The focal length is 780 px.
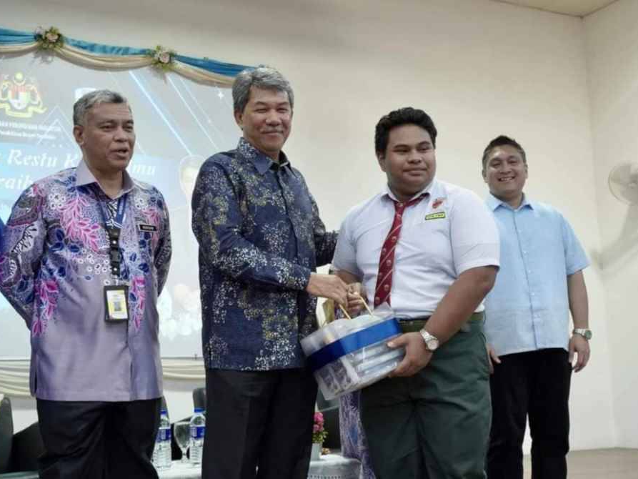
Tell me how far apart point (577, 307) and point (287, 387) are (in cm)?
170

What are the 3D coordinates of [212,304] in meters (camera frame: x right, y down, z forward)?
(-0.29, 0.18, 2.12)

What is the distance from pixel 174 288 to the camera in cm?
551

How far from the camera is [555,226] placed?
10.9ft

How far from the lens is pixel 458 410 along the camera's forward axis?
212 cm

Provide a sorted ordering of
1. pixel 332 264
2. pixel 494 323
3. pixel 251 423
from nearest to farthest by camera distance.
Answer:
pixel 251 423, pixel 332 264, pixel 494 323

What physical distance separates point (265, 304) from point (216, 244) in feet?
0.68

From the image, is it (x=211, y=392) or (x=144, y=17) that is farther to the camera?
(x=144, y=17)

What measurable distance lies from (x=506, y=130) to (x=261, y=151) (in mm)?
5261

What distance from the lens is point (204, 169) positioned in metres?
2.17

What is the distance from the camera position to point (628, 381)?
273 inches

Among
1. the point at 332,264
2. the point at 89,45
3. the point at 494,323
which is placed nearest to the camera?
the point at 332,264

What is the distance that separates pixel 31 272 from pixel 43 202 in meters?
0.20

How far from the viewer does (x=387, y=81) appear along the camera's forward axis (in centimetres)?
664

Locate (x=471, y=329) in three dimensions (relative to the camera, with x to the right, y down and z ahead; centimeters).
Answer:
(43, 25, 220)

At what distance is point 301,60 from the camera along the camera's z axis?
20.6 feet

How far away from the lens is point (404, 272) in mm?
2213

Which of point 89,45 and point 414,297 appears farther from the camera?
point 89,45

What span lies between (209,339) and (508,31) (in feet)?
19.7

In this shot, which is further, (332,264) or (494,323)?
(494,323)

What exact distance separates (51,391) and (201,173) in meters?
0.70

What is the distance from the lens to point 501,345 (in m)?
3.11

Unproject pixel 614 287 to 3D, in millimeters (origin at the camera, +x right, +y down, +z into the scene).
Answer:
(2692, 439, 7118)
